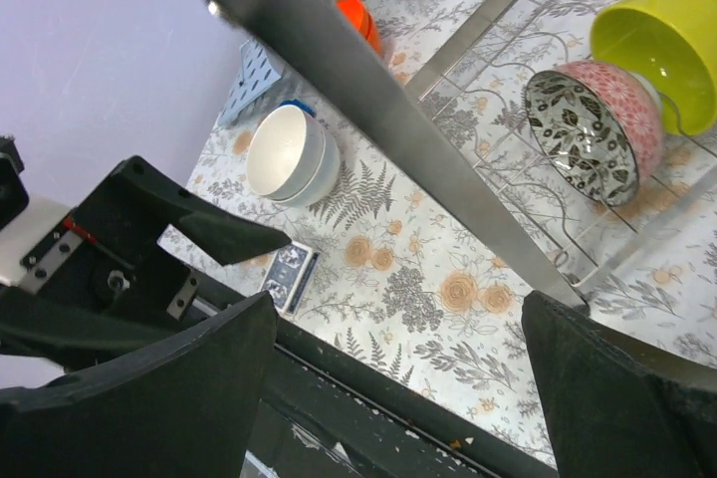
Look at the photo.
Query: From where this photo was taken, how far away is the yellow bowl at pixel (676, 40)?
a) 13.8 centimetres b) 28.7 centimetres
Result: b
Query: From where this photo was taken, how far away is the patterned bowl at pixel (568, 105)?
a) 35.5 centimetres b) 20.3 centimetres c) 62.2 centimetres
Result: a
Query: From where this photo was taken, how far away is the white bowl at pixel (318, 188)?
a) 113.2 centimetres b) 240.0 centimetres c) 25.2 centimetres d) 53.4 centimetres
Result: d
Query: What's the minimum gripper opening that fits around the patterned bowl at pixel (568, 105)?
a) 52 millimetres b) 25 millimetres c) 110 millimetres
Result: c
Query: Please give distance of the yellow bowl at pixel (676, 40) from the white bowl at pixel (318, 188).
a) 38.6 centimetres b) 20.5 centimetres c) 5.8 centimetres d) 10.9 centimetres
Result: a
